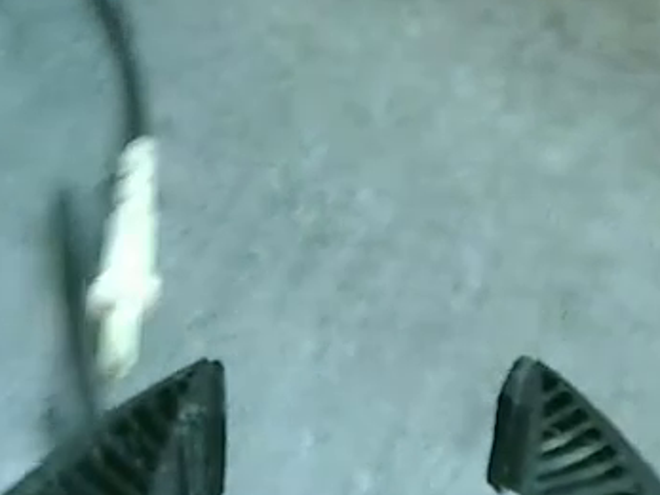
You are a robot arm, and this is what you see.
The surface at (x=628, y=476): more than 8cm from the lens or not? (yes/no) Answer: Yes.
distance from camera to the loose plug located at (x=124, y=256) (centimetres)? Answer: 20.7
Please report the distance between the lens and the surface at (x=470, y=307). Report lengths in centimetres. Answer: 24.6
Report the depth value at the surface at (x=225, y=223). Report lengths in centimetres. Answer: 22.5
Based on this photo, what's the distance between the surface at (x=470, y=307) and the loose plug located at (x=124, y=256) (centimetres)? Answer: 9.9
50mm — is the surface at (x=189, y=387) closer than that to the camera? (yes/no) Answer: No.
